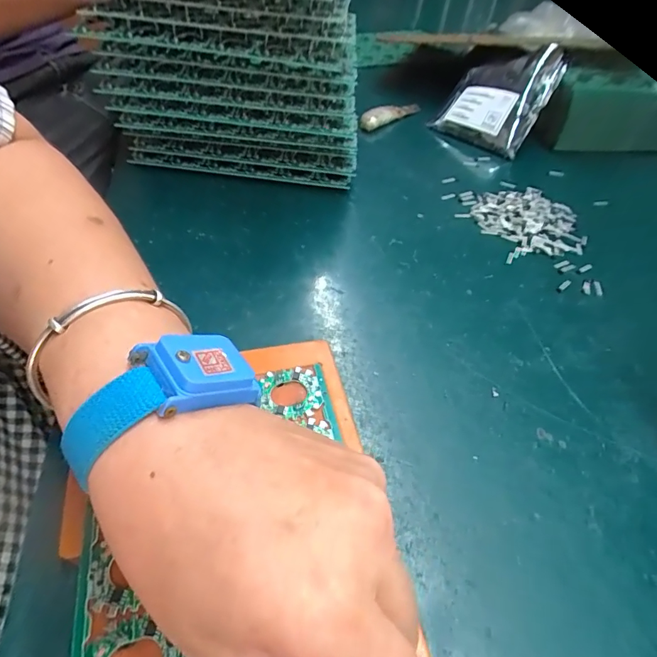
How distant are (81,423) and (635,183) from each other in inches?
20.83

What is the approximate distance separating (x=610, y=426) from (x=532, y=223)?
7.96 inches

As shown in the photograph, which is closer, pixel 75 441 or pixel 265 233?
pixel 75 441

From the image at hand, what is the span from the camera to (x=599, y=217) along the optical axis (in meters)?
0.41

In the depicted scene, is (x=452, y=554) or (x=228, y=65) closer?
(x=452, y=554)

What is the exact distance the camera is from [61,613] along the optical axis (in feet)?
0.59

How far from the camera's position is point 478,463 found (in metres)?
0.23

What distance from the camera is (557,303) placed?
1.051 ft

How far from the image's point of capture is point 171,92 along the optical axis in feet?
1.14

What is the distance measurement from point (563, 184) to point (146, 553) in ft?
1.59

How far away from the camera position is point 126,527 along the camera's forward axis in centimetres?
11.7

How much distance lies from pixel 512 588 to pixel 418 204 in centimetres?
30.7

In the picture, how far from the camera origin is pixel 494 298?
12.73 inches

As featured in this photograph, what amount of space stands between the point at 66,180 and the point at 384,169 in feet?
0.97

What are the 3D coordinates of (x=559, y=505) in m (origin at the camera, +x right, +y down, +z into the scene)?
(0.121, 0.092, 0.223)

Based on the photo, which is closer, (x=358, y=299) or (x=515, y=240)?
(x=358, y=299)

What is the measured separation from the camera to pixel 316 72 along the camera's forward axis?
0.33m

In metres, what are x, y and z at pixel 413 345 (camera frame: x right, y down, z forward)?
(0.057, 0.011, 0.287)

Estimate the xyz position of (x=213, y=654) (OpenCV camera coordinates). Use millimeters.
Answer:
(-31, 88, 116)

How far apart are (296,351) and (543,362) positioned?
0.541 ft

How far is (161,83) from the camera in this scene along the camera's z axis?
34.8 centimetres

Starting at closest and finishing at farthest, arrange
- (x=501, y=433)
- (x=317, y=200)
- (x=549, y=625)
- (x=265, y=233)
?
(x=549, y=625) → (x=501, y=433) → (x=265, y=233) → (x=317, y=200)

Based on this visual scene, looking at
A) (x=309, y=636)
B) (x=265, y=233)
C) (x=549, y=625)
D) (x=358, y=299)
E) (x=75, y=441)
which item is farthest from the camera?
(x=265, y=233)
